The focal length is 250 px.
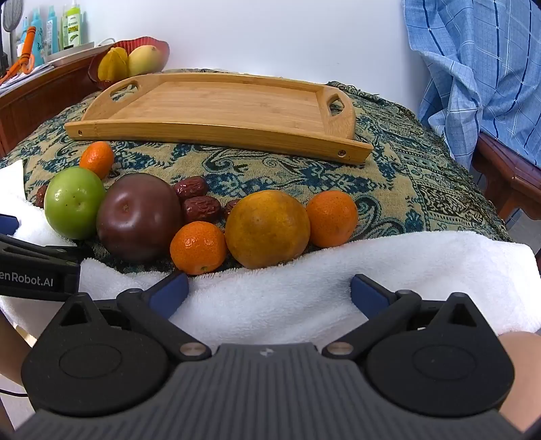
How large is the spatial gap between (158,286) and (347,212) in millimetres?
125

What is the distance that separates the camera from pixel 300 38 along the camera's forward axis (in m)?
0.600

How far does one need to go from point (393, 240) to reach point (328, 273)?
66mm

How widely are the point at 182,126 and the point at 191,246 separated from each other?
15.0 cm

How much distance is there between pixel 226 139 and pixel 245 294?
172mm

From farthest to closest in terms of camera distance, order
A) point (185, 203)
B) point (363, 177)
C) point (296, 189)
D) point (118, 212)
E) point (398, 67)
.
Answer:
1. point (398, 67)
2. point (363, 177)
3. point (296, 189)
4. point (185, 203)
5. point (118, 212)

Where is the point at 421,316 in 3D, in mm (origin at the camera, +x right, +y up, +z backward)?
(54, -35, -72)

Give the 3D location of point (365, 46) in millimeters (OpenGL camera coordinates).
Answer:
(292, 502, -585)

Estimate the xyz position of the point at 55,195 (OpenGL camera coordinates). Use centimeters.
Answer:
(-15.6, 1.5, -13.8)

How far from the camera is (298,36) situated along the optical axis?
595 millimetres

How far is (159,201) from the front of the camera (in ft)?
0.504

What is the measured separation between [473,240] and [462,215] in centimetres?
7.3

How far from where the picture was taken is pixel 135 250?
144 millimetres

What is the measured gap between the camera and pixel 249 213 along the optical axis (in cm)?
14.2

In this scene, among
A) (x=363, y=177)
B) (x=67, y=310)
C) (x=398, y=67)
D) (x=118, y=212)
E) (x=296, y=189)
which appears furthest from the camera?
(x=398, y=67)

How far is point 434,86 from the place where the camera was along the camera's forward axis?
1.860 feet

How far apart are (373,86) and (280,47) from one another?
30.9cm

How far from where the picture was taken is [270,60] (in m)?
0.652

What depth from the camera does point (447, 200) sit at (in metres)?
0.243

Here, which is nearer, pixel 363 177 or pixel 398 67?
pixel 363 177

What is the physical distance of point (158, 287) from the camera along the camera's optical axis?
0.101m

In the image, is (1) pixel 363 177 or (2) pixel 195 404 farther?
(1) pixel 363 177

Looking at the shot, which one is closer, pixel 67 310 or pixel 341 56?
pixel 67 310
